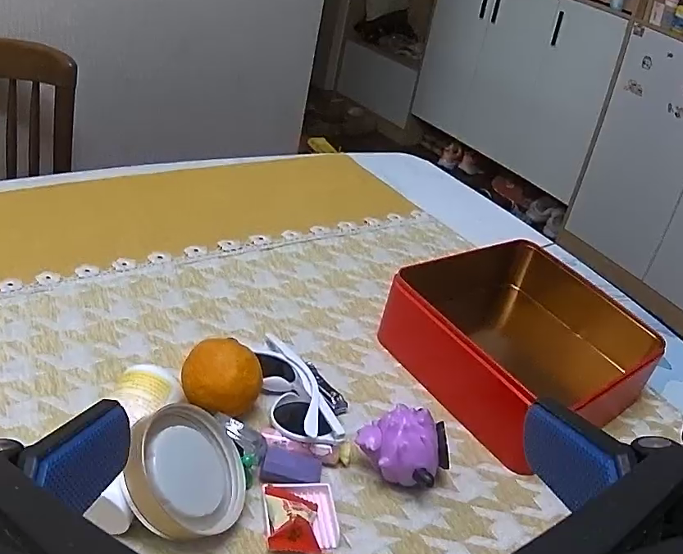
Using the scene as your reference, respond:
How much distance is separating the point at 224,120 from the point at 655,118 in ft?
4.90

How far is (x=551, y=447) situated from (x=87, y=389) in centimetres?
35.5

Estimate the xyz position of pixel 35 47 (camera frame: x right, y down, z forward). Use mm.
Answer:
(-560, -418, 971)

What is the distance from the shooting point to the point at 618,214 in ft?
7.05

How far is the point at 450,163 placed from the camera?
285.5 centimetres

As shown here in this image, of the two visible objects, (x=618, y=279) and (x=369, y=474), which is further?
(x=618, y=279)

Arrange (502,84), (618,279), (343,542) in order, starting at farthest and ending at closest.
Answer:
1. (502,84)
2. (618,279)
3. (343,542)

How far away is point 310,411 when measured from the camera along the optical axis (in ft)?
1.25

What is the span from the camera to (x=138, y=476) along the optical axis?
0.29 m

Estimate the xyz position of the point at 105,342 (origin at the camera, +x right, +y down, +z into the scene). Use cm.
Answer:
(-17.8, 5.1, 43.8)

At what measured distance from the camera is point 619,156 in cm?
208.9

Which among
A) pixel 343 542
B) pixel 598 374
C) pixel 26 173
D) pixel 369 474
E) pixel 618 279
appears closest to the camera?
pixel 343 542

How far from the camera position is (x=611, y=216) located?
2.18 metres

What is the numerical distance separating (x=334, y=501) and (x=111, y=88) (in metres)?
1.16

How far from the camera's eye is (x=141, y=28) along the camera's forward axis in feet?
3.98

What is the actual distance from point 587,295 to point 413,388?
19.7 cm

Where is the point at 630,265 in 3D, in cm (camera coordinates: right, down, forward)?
(109.0, -3.6, 214.3)

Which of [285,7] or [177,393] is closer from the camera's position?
[177,393]

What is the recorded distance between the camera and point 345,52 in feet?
10.61

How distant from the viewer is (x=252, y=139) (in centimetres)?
155.7

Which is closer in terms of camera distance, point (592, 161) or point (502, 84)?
point (592, 161)

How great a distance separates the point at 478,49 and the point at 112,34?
70.23 inches

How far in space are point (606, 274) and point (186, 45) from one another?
175.3cm
